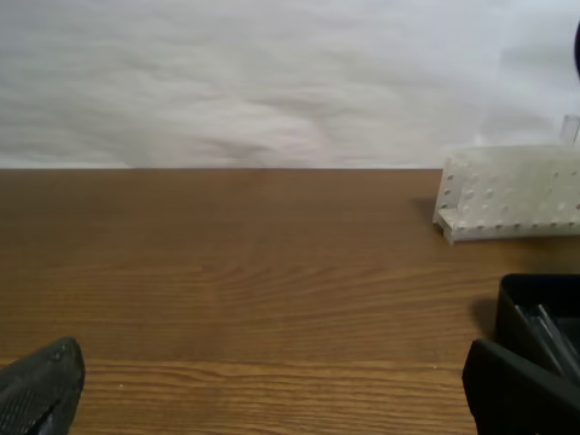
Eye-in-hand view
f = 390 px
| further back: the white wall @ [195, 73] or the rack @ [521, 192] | white wall |
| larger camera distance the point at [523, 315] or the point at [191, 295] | point at [191, 295] |
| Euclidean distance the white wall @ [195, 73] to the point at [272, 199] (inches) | 8.9 |
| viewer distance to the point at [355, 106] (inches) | 23.6 |
